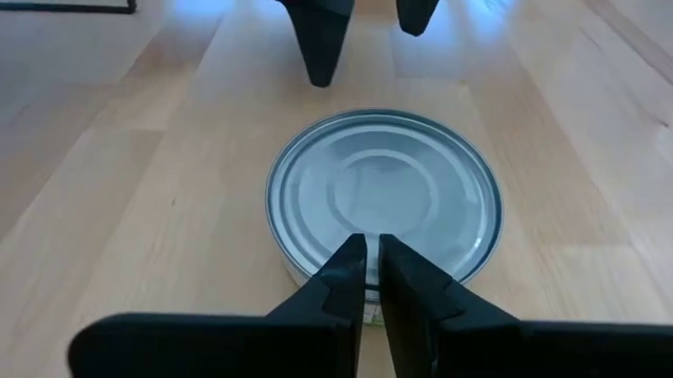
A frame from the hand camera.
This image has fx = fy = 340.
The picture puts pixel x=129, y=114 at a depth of 25.4 cm.
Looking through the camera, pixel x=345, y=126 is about 15.4 cm away.
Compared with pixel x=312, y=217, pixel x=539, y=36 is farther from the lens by 20.3 cm.
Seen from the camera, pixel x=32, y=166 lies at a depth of 22.1 cm.
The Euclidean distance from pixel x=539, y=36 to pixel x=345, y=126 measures 29.6 cm.
